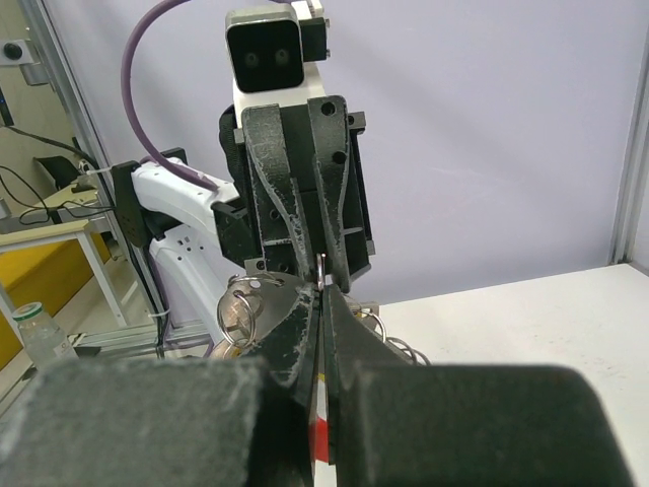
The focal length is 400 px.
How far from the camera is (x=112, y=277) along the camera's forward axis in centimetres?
272.1

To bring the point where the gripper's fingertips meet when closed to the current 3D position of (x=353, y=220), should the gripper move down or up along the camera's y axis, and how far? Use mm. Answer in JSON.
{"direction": "up", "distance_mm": 32}

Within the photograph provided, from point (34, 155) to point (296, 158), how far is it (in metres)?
3.658

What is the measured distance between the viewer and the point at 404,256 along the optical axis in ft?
2.797

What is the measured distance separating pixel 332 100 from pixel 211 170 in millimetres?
567

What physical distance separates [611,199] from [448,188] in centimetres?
35.5

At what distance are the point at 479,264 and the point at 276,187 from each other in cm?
76.6

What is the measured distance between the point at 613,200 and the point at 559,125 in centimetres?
21.9

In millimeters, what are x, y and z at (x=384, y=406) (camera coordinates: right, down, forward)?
(5, 13, 32)

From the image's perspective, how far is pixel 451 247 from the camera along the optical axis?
2.783ft

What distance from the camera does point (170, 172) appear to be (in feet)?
1.511

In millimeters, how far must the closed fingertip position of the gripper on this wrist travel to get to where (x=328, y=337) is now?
54

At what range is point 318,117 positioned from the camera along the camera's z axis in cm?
21.6

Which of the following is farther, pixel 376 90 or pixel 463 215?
pixel 463 215

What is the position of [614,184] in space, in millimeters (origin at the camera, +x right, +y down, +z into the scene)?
(593, -128, 804)

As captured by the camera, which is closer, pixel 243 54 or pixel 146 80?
pixel 243 54

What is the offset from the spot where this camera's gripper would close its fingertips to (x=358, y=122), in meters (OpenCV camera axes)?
(0.021, -0.094, 0.093)

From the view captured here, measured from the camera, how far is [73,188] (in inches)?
93.17

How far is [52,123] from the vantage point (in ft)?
9.968

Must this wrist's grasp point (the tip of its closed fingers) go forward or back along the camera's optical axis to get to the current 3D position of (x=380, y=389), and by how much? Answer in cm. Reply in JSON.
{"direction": "back", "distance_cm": 11.7}

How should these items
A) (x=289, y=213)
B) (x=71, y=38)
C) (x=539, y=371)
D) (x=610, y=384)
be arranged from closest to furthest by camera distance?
(x=539, y=371), (x=289, y=213), (x=610, y=384), (x=71, y=38)

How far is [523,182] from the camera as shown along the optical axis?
0.794m

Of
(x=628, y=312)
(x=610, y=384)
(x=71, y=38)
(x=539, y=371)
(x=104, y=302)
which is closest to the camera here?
(x=539, y=371)

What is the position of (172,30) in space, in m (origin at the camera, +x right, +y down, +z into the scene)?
(-0.251, -0.352, 0.639)

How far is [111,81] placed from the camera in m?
0.667

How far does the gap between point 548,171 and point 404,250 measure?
1.069 feet

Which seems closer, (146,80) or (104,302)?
(146,80)
